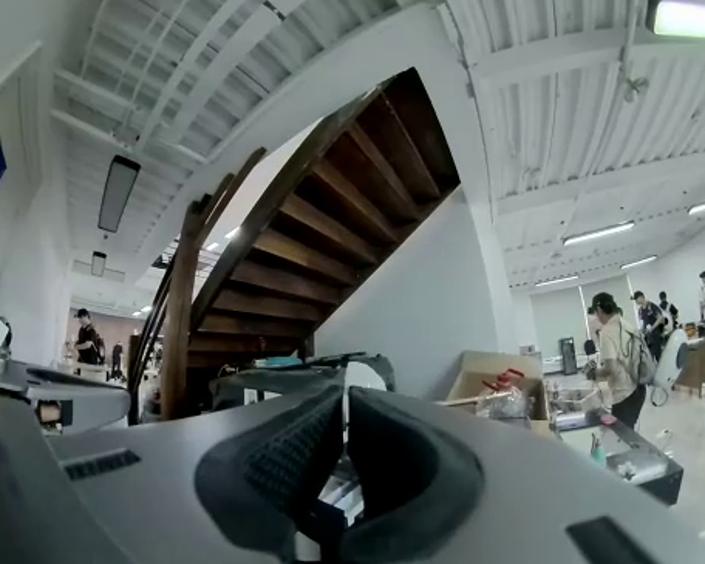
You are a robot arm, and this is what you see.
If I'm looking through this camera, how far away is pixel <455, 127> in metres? 1.18 m
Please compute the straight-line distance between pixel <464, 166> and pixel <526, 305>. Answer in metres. 4.75 m
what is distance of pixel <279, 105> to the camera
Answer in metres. 0.98 m
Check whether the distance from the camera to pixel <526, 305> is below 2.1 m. Nope
